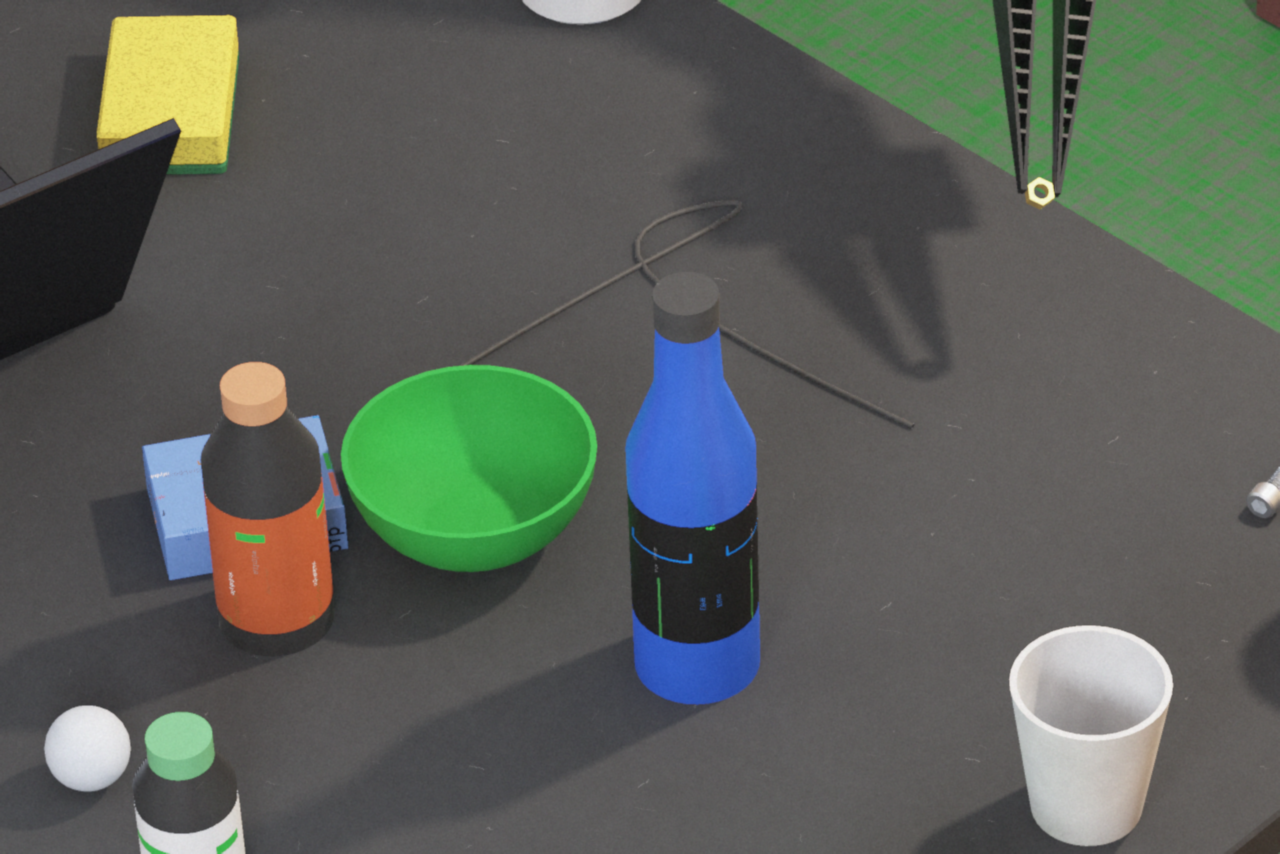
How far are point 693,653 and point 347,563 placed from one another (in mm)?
200

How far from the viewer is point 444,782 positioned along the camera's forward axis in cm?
254.0

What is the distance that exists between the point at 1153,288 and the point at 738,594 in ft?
1.193

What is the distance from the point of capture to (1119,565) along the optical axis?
2635 millimetres

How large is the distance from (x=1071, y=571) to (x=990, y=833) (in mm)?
180

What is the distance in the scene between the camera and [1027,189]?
8.824ft

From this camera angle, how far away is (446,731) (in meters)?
2.565

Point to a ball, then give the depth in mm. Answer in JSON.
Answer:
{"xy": [87, 748], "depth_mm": 2516}

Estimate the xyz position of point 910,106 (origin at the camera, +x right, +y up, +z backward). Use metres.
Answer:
(0.195, 0.231, -3.914)

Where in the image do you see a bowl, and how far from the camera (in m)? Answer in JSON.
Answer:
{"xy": [469, 465], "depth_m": 2.691}

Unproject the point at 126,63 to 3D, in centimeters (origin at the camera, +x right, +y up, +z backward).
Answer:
(-27.4, 19.4, -290.4)

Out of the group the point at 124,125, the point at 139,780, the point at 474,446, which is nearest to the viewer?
the point at 139,780

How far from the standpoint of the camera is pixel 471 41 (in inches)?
116.36

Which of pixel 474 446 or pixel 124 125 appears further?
pixel 124 125

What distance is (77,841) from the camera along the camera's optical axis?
2519 millimetres

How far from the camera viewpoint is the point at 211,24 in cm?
292.7

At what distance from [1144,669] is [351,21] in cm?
70.6

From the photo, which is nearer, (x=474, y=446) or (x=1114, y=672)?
(x=1114, y=672)

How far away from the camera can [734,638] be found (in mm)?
2553
